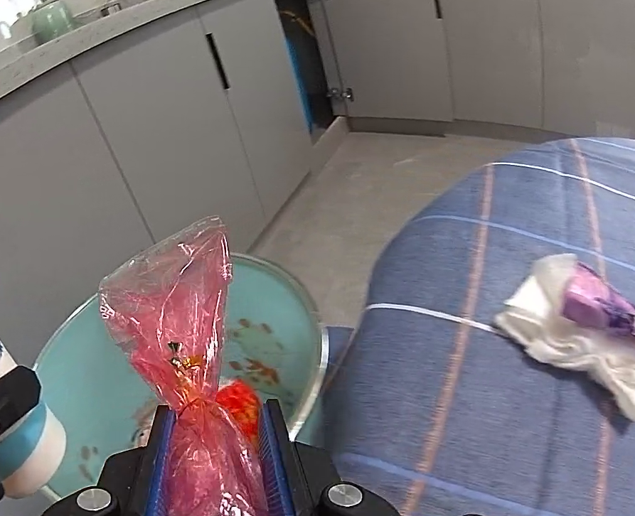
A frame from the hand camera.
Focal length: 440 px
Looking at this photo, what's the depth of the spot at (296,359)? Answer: 14.0 in
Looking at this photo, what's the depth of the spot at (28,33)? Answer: 38.5 in
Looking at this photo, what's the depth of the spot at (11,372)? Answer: 5.4 in
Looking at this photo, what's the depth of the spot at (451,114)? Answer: 65.4 in
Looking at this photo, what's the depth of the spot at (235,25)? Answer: 40.0 in
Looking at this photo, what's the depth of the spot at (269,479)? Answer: 3.5 in
